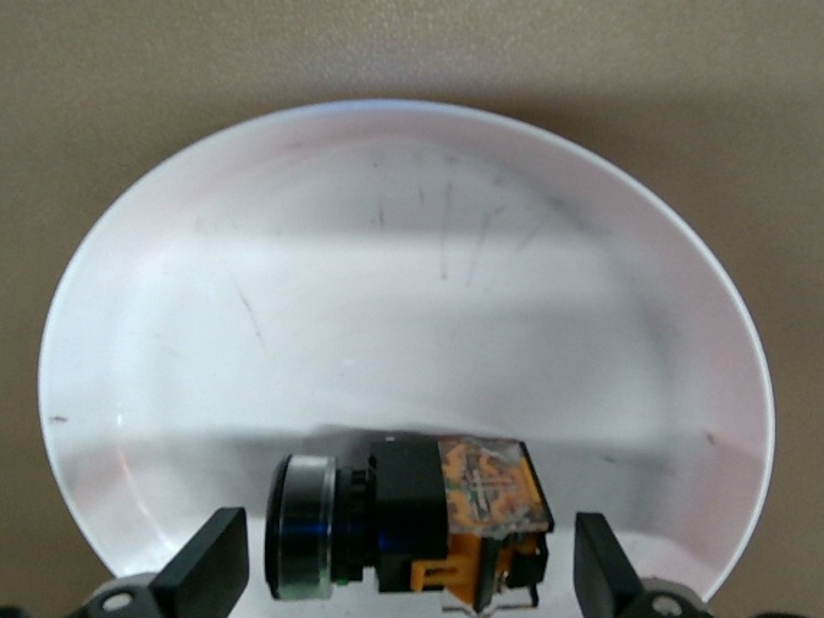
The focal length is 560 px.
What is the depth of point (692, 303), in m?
0.130
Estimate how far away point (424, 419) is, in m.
0.156
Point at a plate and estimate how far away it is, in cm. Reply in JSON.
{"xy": [339, 275], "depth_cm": 14.1}
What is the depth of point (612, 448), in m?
0.157
